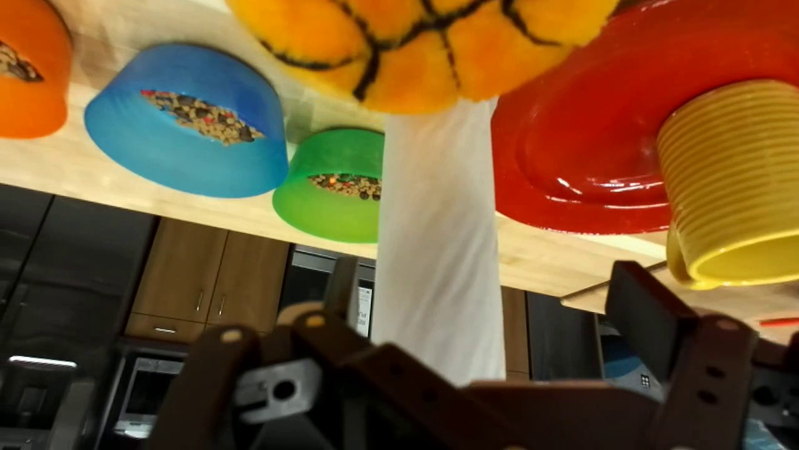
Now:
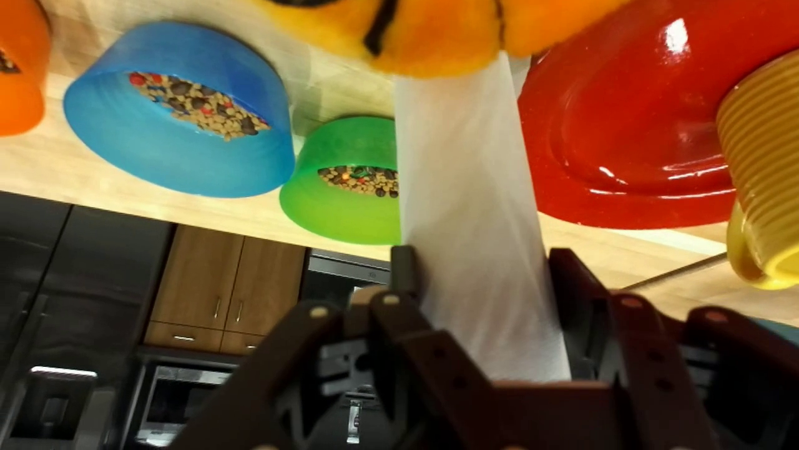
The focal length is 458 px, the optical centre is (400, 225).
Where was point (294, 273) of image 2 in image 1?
[278, 268]
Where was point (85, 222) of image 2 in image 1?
[66, 214]
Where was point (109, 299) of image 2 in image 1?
[90, 290]
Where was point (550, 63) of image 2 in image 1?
[513, 92]
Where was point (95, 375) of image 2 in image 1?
[74, 365]
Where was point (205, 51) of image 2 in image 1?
[212, 71]
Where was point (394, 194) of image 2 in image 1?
[376, 197]
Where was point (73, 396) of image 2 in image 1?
[52, 386]
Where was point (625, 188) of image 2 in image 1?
[580, 197]
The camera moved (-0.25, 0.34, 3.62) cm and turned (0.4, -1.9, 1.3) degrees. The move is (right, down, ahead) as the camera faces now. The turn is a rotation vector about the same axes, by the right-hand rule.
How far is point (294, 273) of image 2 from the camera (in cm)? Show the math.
In image 1: (278, 268)
Lens distortion: small
Without the rotation = (278, 268) rotated by (-0.4, 1.9, -1.3) degrees = (295, 273)
Parallax in x = 295 - 294 = 1 px, too small to triangulate
Depth ≈ 253.9 cm
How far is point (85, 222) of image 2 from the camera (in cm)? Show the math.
In image 1: (66, 214)
Lens distortion: small
Without the rotation = (66, 214) rotated by (-0.4, 1.9, -1.3) degrees = (89, 225)
Parallax in x = 89 - 85 = 4 px, too small to triangulate
Depth ≈ 230.1 cm
